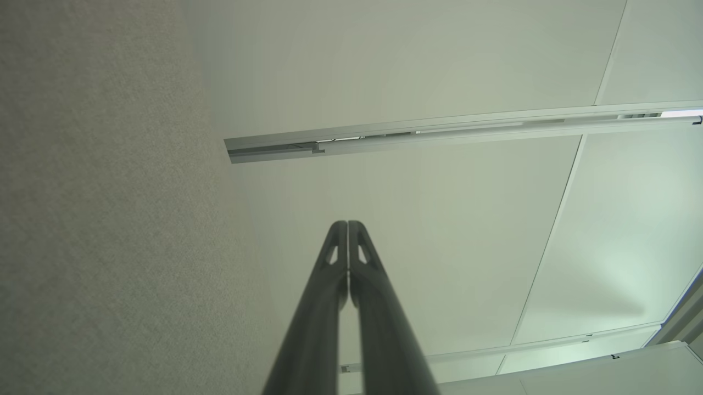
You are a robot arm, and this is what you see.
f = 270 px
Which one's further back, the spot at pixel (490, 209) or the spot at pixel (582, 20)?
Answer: spot at pixel (490, 209)
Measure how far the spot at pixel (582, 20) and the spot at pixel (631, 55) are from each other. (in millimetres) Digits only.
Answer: 201
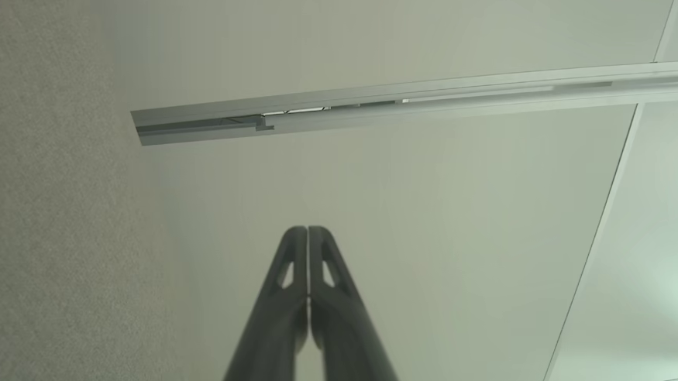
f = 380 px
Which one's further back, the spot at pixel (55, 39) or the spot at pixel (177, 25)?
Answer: spot at pixel (177, 25)
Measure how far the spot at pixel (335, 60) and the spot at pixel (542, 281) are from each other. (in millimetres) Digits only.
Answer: 804
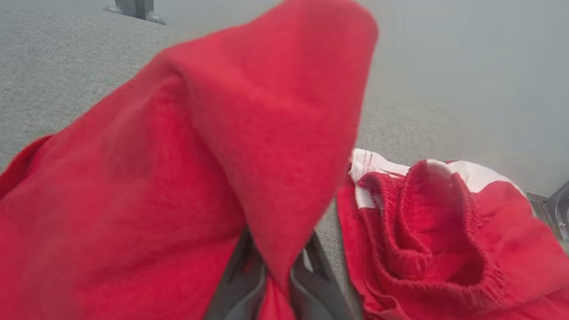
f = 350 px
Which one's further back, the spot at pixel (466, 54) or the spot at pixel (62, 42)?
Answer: spot at pixel (466, 54)
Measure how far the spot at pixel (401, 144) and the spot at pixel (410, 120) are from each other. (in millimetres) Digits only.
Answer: 67
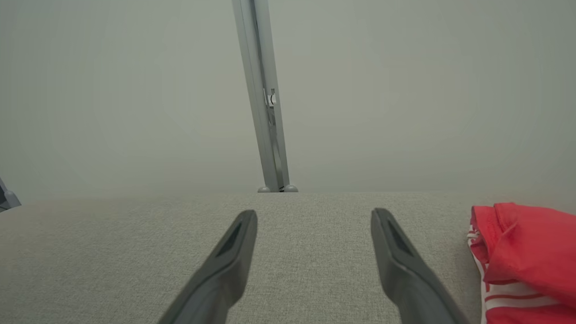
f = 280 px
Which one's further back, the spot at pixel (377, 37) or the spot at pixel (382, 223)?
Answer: spot at pixel (377, 37)
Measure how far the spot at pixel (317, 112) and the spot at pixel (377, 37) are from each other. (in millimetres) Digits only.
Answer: 214
